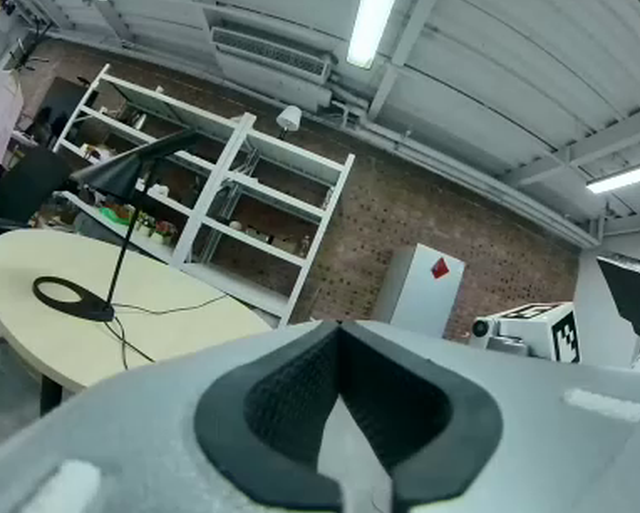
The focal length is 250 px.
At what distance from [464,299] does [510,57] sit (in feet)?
7.786

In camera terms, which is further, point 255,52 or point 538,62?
point 255,52

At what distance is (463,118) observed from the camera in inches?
76.95

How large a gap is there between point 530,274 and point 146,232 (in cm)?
427.3

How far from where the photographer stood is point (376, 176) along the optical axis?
2.585m

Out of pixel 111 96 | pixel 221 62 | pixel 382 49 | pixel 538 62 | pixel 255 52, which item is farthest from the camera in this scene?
pixel 111 96

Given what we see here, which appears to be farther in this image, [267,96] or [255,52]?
[267,96]

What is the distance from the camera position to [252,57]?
6.414 ft

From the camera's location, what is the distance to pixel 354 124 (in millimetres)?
2338

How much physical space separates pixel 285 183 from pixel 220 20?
186.8 centimetres

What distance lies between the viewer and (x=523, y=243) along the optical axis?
103.86 inches

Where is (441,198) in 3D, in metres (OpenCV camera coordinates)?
(1.370, -0.613, 2.606)

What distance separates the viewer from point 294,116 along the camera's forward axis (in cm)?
195.0

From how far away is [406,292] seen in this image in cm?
200.6

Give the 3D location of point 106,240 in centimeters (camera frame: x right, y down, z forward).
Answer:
(-223.8, -6.1, 224.6)

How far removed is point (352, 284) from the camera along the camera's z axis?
2.582 m

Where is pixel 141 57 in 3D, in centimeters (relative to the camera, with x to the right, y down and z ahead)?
(-253.2, -255.5, 236.7)

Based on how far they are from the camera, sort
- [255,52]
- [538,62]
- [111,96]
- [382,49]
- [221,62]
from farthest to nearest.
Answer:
1. [111,96]
2. [221,62]
3. [255,52]
4. [382,49]
5. [538,62]

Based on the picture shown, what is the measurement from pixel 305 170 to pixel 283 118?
570mm

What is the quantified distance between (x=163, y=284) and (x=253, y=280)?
5.222ft

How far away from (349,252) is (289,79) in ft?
6.009

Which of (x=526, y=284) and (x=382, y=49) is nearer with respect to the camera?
(x=382, y=49)

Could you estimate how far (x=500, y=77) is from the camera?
1327 mm
